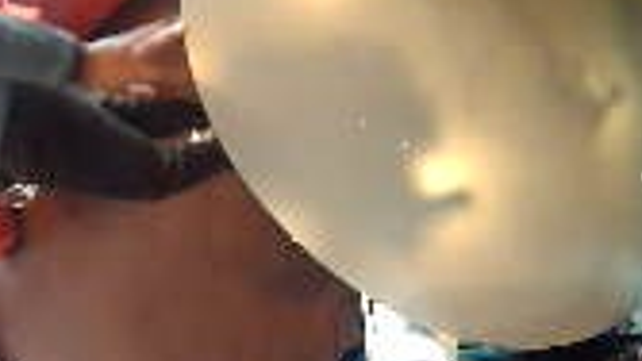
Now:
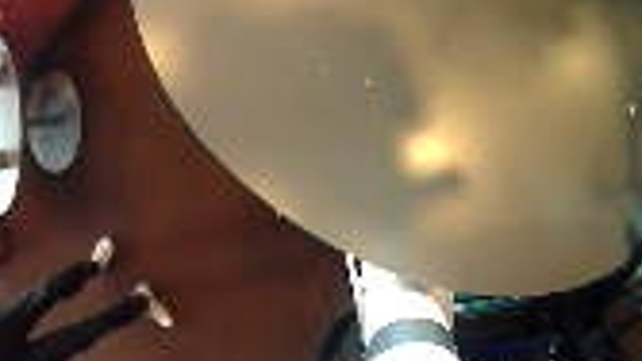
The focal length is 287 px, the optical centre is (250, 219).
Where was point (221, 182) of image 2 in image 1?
[238, 199]
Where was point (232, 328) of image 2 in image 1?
[233, 343]
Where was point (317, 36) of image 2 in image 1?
[352, 80]
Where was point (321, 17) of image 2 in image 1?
[357, 63]
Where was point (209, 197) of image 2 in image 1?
[225, 212]
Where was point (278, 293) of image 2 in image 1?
[283, 314]
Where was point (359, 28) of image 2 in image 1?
[392, 77]
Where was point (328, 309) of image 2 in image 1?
[334, 338]
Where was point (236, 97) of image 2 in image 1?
[271, 129]
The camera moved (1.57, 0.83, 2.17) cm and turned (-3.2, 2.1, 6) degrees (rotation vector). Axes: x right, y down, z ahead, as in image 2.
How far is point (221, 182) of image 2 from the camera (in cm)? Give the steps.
Same point in image 1: (238, 199)
Lens distortion: small
Corrected for the turn = (238, 199) rotated by (3.2, -2.1, -6) degrees = (224, 185)
Shift in x = 224 - 221 = 3 px, too small to triangulate
Depth ~ 118.1 cm
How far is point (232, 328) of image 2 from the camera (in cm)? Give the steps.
Same point in image 1: (233, 343)
Lens distortion: small
Corrected for the turn = (233, 343) rotated by (3.2, -2.1, -6) degrees = (235, 326)
Shift in x = 235 - 232 = 3 px, too small to triangulate
Depth ~ 135.6 cm
